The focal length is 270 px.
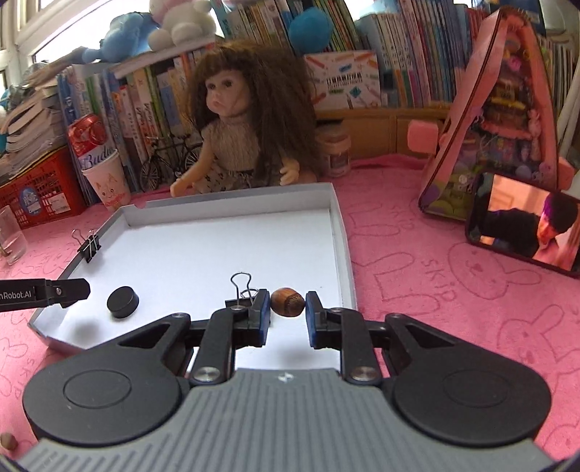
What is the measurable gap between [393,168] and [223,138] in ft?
0.893

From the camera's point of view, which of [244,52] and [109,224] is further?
[109,224]

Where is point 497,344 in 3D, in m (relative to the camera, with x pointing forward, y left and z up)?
(0.148, -0.163, -0.087)

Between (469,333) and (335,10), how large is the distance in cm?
50.5

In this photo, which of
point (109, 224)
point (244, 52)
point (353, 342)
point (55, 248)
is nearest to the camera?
point (353, 342)

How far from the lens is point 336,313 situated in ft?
0.321

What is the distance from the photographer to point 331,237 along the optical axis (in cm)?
28.2

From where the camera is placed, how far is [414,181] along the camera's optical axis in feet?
1.211

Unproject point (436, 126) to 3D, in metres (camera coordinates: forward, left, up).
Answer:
(0.277, -0.183, 0.128)

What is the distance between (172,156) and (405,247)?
422 millimetres

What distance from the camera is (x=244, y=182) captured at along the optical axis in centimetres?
38.9

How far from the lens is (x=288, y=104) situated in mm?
310

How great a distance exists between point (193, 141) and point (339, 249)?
353 millimetres

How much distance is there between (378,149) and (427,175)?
154 millimetres

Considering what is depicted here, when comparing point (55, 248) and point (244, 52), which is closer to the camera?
point (244, 52)

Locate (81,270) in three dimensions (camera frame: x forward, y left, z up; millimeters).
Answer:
(261, 253, -48)

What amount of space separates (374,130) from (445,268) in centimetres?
27.7

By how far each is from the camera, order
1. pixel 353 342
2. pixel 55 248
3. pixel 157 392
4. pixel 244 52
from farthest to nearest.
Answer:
pixel 55 248 → pixel 244 52 → pixel 353 342 → pixel 157 392

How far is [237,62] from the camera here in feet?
0.920

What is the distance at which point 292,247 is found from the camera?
0.913 feet

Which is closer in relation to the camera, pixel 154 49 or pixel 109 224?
pixel 109 224

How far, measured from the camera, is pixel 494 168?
217 mm

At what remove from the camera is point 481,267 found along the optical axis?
0.215 m
